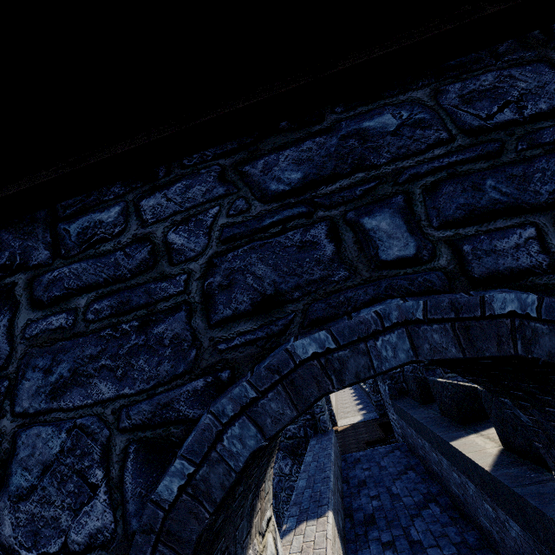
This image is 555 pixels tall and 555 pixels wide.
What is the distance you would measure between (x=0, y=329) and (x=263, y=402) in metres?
1.97

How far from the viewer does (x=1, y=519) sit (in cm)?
156

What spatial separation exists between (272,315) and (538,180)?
1.61m

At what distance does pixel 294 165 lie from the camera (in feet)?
6.02

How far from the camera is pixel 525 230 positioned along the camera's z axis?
56.7 inches

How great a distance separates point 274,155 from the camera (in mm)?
1888

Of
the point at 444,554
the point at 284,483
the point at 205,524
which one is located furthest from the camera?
the point at 284,483

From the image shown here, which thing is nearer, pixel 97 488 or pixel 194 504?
pixel 194 504

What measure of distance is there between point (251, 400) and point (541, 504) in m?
4.14

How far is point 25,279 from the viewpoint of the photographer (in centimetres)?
202

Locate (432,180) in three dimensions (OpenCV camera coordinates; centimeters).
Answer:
(90, -56, 161)

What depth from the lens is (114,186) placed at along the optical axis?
6.90 ft

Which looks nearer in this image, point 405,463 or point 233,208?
point 233,208

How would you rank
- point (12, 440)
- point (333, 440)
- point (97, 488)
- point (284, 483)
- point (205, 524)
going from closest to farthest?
point (205, 524)
point (97, 488)
point (12, 440)
point (333, 440)
point (284, 483)

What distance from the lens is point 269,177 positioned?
185 cm

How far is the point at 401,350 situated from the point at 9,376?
2417 millimetres

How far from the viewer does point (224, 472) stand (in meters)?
1.31

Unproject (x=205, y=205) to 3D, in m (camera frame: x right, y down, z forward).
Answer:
(-0.49, -0.49, 1.88)

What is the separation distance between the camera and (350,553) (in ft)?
18.8

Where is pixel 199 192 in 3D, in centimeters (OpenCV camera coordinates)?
(-54, -59, 193)

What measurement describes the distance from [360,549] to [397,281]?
23.6 ft

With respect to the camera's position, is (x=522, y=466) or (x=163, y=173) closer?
(x=163, y=173)

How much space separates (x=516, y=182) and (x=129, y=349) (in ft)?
7.93
